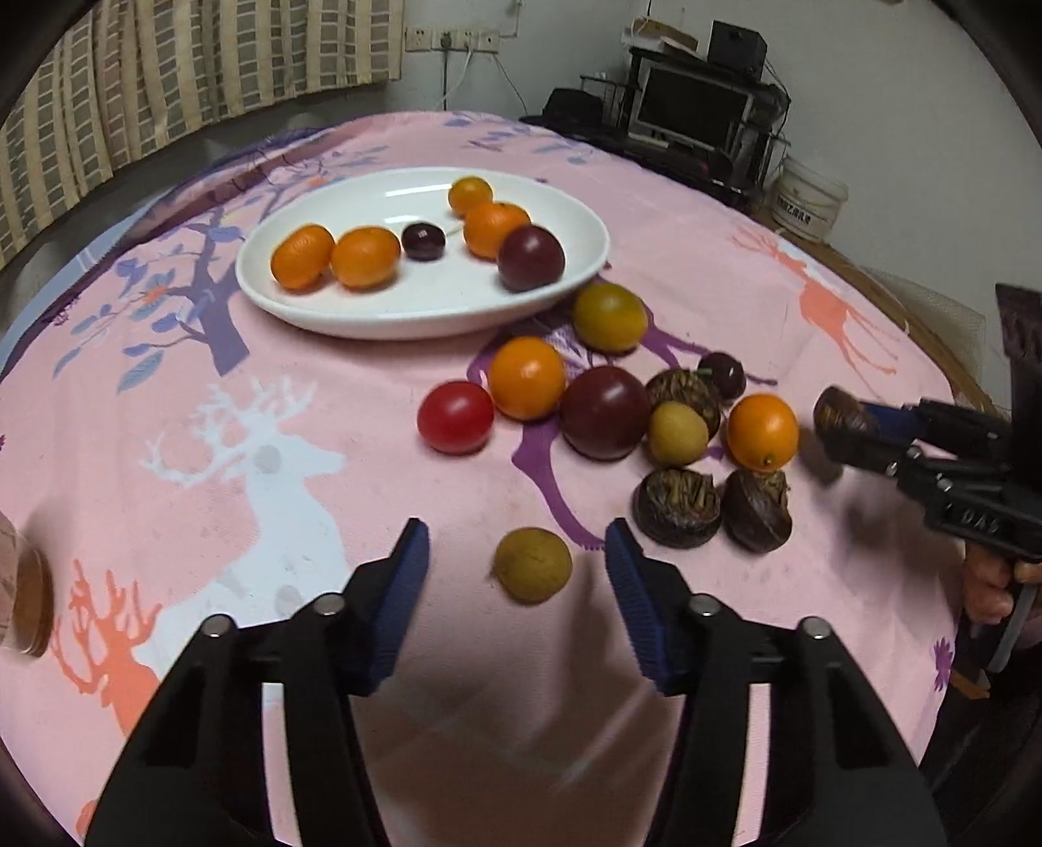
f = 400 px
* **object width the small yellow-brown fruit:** 1.0 inches
